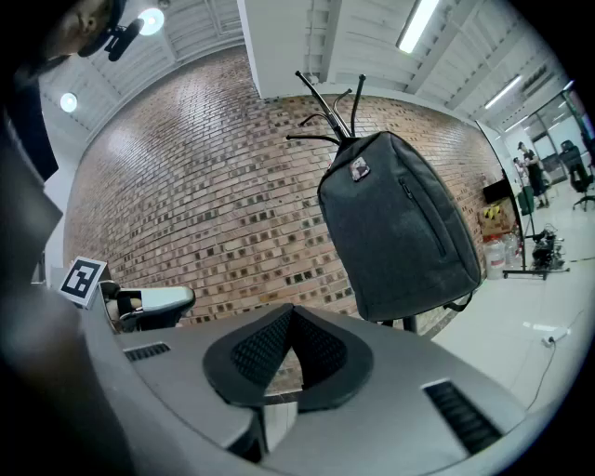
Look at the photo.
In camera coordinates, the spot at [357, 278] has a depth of 31.1 cm.
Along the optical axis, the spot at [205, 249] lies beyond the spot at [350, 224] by 53.4 cm.
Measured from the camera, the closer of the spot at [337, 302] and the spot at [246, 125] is the spot at [337, 302].
